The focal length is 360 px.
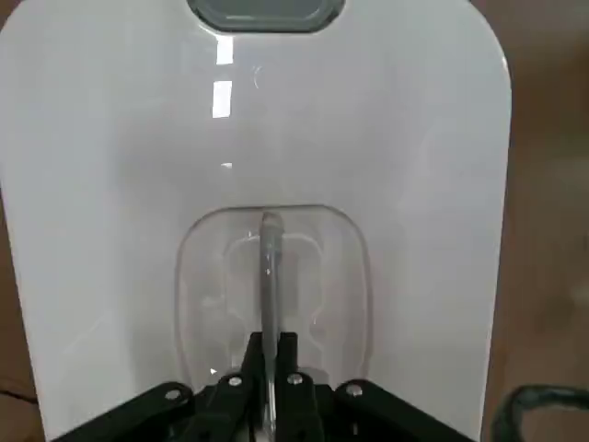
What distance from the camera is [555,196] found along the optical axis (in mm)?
526

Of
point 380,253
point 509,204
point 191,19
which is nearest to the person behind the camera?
point 191,19

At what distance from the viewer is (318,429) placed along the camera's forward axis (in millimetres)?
78

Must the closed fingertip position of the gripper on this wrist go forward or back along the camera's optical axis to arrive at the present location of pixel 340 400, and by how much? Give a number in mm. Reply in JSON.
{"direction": "back", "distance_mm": 56}

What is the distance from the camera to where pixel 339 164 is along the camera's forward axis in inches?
6.24

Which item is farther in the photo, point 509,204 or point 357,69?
point 509,204

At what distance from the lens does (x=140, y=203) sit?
0.155 meters

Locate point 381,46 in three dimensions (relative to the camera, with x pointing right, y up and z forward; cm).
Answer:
(3.6, 7.4, 14.9)

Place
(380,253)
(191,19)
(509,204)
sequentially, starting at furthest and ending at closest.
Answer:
(509,204) → (380,253) → (191,19)

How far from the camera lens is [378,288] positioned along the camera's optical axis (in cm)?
17.0

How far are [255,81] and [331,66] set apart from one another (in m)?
0.033

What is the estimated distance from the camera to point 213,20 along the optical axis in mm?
143

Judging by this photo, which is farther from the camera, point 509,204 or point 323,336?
point 509,204

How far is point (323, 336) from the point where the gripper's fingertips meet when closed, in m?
0.029

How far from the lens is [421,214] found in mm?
165

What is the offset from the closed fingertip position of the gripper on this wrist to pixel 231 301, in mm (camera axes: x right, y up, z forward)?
(-21, 18, 8)

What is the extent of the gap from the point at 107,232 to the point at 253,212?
0.064m

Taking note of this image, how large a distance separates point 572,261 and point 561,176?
14.4cm

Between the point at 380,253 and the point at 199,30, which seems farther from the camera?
the point at 380,253

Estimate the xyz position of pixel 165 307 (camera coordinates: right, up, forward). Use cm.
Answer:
(-5.9, -3.8, 16.1)

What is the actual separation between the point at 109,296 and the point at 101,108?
80 mm

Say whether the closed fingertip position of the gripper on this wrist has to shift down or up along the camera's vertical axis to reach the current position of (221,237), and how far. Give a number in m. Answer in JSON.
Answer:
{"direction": "up", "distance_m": 0.048}

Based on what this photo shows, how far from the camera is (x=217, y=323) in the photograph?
0.541 feet

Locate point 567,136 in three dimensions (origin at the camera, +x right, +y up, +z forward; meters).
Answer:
(0.389, 0.123, 0.506)

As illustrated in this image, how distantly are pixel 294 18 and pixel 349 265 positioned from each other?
0.110 metres

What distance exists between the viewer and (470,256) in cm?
17.3

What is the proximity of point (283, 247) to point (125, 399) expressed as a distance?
104 millimetres
